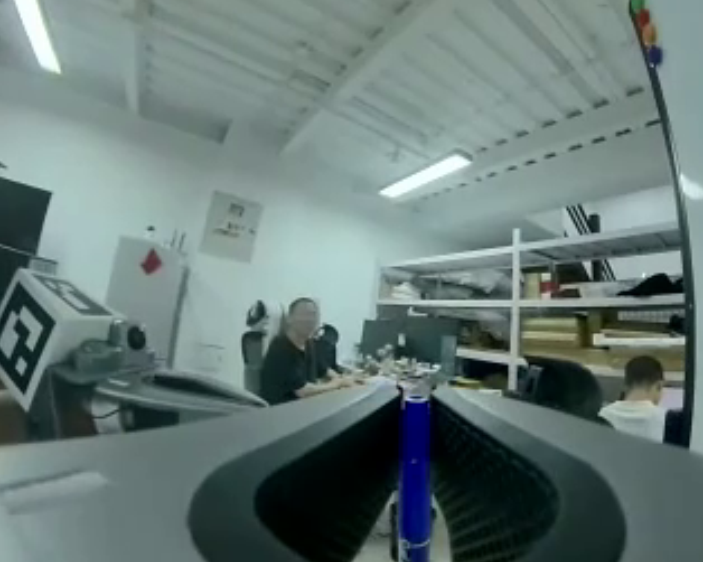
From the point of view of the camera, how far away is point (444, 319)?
2338 millimetres

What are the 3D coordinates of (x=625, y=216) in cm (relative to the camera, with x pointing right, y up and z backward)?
(378.0, 79.6, -367.5)

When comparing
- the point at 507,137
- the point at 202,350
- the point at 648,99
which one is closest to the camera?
the point at 648,99

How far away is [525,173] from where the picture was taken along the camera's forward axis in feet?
9.456

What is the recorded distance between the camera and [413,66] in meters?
1.913

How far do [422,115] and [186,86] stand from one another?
2.032 m

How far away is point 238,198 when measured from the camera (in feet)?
9.992

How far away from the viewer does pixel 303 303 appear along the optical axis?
214.2 cm

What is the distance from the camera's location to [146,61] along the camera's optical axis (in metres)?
2.244

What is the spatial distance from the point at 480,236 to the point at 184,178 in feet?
11.634

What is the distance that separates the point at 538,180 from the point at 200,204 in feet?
10.384

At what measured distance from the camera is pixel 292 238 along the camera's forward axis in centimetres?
330.4

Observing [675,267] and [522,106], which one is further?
[675,267]

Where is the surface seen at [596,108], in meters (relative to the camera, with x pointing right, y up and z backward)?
(1.753, 1.220, -1.825)

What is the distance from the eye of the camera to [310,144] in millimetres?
3204

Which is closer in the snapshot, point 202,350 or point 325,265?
point 202,350

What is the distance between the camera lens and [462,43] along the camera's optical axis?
1613 mm

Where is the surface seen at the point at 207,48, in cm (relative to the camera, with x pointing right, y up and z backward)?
(-110.3, 159.6, -203.6)

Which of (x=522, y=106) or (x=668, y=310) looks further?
(x=522, y=106)

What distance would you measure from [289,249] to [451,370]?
1.957 metres

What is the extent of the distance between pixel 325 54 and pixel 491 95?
1.206 meters

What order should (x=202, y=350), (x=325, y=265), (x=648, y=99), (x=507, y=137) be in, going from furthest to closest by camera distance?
(x=325, y=265), (x=202, y=350), (x=507, y=137), (x=648, y=99)

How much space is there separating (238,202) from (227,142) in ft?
1.957
